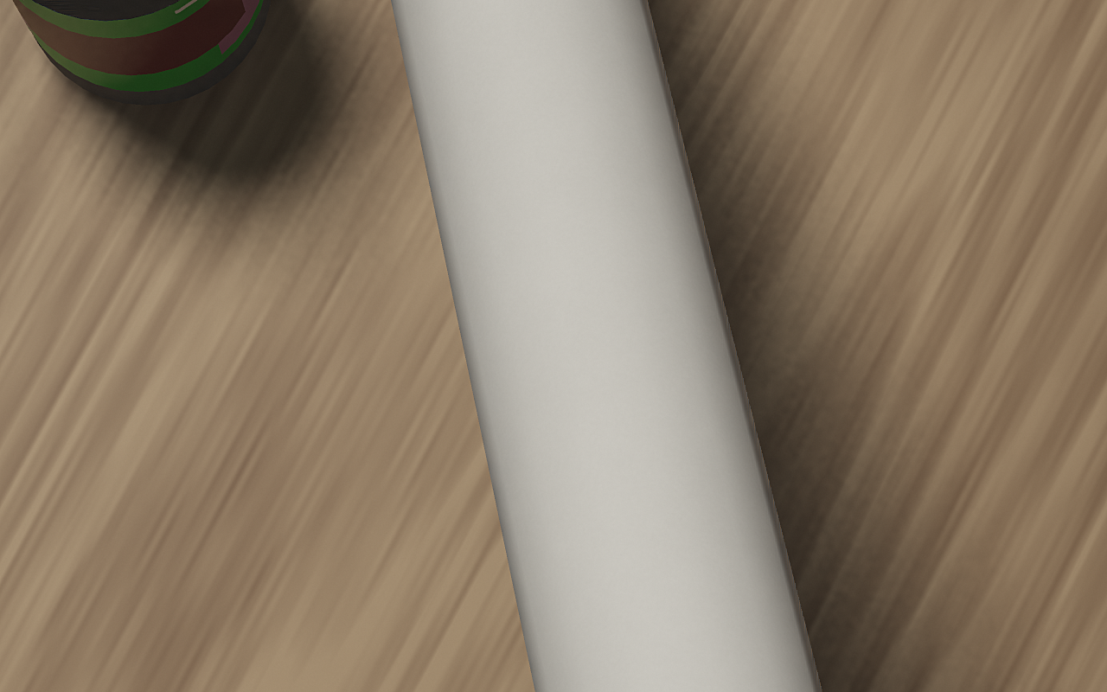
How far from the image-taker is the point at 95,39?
746mm

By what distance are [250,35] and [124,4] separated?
0.088m

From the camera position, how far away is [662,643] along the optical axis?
577 mm

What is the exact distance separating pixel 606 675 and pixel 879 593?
9.05 inches

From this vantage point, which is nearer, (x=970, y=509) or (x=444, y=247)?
(x=444, y=247)

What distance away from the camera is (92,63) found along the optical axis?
30.41 inches

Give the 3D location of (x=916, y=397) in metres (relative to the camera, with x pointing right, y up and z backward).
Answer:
(0.075, -0.011, -0.805)

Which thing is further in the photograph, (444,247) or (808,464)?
(808,464)

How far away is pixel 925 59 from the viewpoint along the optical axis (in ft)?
2.672

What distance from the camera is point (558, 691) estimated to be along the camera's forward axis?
585mm

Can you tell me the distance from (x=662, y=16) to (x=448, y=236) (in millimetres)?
190

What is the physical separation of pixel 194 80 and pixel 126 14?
0.245 feet

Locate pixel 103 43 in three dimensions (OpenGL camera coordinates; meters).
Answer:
(-0.086, 0.058, -0.749)

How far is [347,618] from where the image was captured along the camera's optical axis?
798mm

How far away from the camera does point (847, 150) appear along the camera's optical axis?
0.812m

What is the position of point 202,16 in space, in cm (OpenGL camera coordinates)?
(-6.7, 6.3, -75.1)

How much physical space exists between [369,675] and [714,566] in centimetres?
22.3

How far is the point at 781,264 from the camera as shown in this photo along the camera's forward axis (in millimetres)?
808

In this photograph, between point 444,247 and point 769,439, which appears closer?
point 444,247

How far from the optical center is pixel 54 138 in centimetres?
81.0

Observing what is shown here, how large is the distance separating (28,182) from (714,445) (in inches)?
9.98
